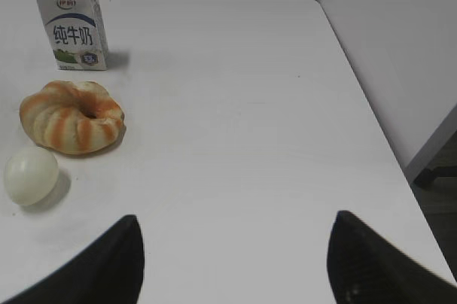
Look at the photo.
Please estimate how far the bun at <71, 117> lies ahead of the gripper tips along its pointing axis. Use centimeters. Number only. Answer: 30.0
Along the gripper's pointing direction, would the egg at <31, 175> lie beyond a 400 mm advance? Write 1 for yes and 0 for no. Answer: 0
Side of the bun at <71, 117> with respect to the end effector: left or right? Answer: left
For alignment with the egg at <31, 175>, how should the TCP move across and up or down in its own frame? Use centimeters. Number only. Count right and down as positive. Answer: [-19.1, 7.9]
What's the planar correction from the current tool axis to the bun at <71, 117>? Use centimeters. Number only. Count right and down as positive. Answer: [-17.8, 4.6]
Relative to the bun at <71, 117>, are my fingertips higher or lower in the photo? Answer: lower
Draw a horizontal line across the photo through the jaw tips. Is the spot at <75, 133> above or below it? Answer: above
